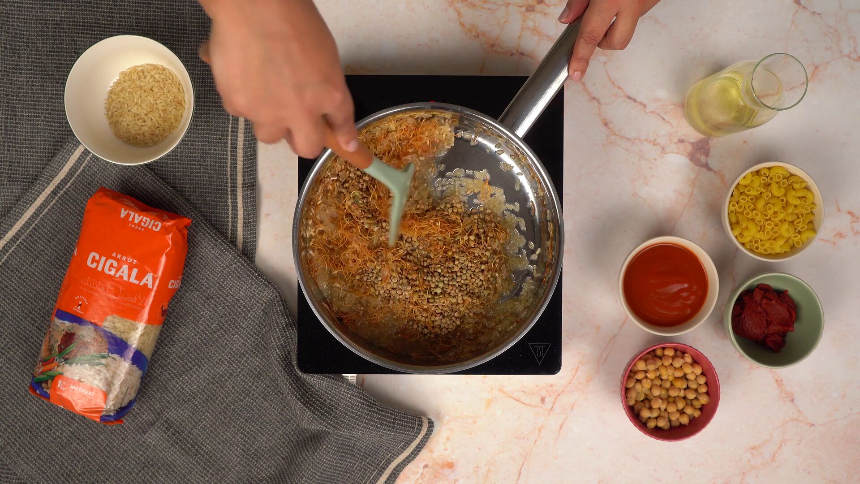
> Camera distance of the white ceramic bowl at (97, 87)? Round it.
66 cm
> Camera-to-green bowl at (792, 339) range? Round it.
66 cm
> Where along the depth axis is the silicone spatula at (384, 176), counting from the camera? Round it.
55 cm
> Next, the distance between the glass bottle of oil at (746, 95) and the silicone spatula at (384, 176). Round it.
37 cm
